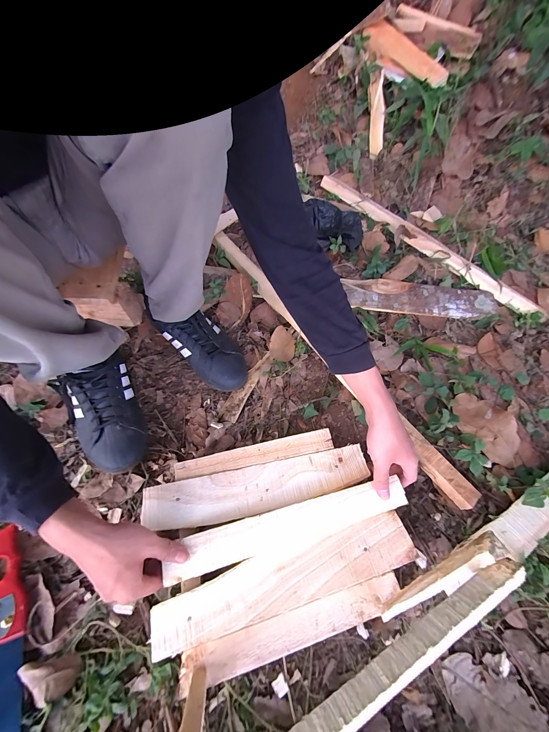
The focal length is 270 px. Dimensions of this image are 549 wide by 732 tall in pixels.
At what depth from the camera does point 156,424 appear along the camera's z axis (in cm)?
49.6

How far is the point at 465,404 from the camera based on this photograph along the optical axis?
0.515 m

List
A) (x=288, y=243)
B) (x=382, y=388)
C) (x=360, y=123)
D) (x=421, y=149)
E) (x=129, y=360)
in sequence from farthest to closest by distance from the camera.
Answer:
(x=360, y=123) > (x=421, y=149) > (x=129, y=360) > (x=382, y=388) > (x=288, y=243)

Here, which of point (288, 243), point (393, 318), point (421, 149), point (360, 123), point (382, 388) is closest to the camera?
point (288, 243)

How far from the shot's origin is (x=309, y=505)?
391 mm

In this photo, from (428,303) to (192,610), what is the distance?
72.5cm

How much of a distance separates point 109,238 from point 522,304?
860mm

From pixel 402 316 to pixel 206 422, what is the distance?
0.505m

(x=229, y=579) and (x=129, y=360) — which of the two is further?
(x=129, y=360)

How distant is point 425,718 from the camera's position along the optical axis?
0.318 m

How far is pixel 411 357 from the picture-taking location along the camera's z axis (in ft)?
1.870

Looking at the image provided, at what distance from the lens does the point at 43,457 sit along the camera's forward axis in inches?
11.96

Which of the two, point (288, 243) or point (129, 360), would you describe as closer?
point (288, 243)

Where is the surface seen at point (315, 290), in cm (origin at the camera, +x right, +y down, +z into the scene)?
(5.5, -10.0, 35.6)

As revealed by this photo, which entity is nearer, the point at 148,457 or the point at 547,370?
the point at 148,457

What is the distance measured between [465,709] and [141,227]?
65.9cm

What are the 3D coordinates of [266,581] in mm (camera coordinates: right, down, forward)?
(-11, 278, 348)

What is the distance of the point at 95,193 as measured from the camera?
30.2cm

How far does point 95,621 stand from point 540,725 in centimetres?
53.9

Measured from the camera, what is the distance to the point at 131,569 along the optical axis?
0.988ft

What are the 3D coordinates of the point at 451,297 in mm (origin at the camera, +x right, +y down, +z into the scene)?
(432, -167, 658)

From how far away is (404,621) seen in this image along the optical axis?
1.171ft

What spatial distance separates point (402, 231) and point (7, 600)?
1013 millimetres
